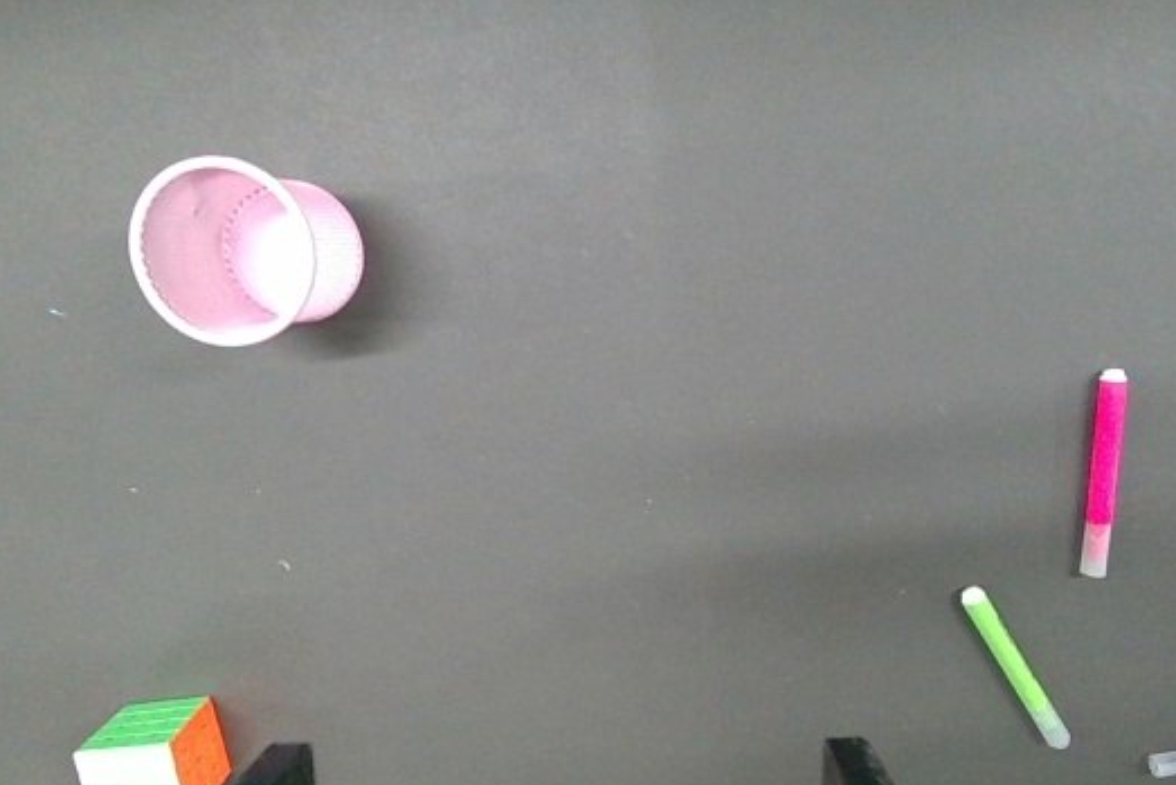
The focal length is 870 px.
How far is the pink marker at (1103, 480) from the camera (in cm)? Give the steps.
Real size ≈ 13.4 cm
Edge pixels: (1094, 577), (1115, 369)
Size in the image = √((1115 − 1094)² + (577 − 369)²) = 209 px
Depth = focal length × real size ÷ size in the image = 870 × 13.4 ÷ 209 = 55.8 cm
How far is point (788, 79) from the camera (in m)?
0.49
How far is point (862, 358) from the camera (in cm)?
53.0
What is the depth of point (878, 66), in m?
0.49
